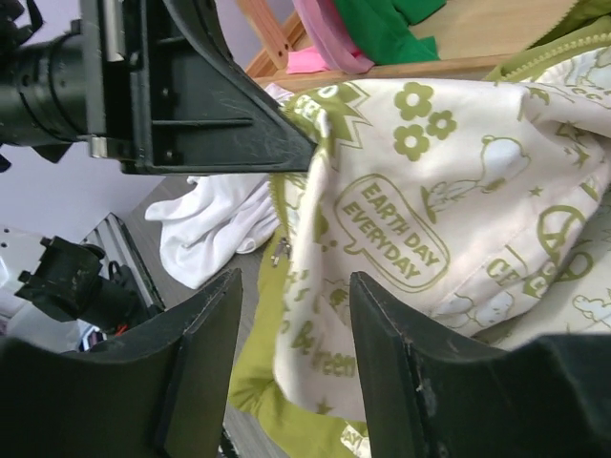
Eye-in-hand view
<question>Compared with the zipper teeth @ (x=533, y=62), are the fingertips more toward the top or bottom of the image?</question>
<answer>bottom</answer>
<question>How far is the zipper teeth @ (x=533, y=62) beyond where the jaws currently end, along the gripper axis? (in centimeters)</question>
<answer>14 centimeters</answer>
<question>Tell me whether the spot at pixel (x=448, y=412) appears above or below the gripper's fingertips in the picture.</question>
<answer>below</answer>
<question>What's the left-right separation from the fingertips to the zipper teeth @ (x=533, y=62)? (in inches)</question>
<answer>right 6 inches</answer>
